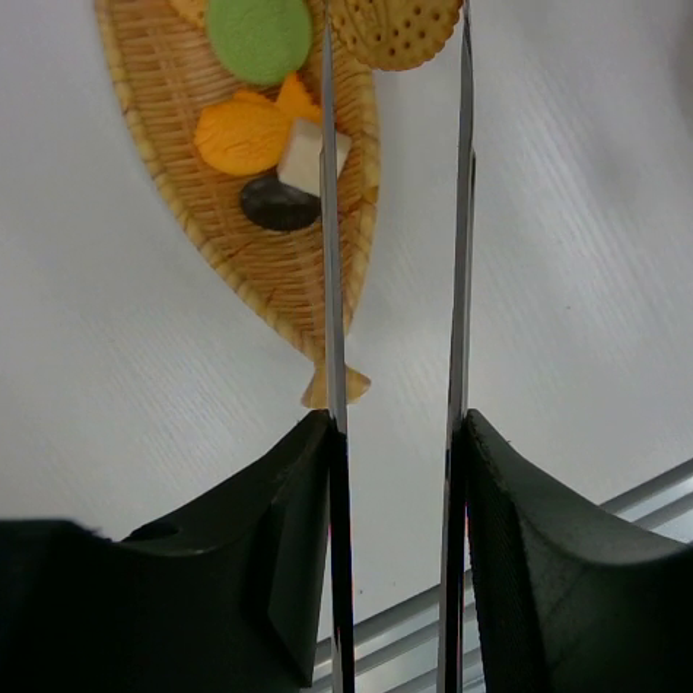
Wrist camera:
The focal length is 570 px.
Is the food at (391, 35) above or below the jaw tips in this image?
above
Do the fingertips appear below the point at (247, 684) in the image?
no
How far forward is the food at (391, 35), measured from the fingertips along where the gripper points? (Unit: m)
around 0.117 metres
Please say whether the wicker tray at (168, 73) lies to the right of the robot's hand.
no
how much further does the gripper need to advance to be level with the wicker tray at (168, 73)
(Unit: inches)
around 6.9 inches
